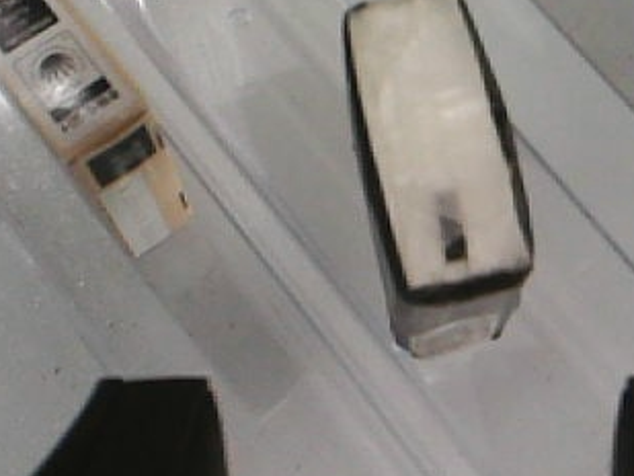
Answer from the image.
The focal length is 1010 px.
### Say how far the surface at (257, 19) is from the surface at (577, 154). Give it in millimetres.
In the real scene, the surface at (257, 19) and the surface at (577, 154) are separated by 119 mm, point to point.

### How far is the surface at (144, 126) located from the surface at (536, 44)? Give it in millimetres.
Between the surface at (144, 126) and the surface at (536, 44), the distance is 161 mm.

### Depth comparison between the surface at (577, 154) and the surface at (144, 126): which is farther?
Of the two, the surface at (577, 154) and the surface at (144, 126), the farther is the surface at (577, 154).

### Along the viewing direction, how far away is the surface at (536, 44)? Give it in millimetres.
The distance from the camera to the surface at (536, 44) is 347 mm.

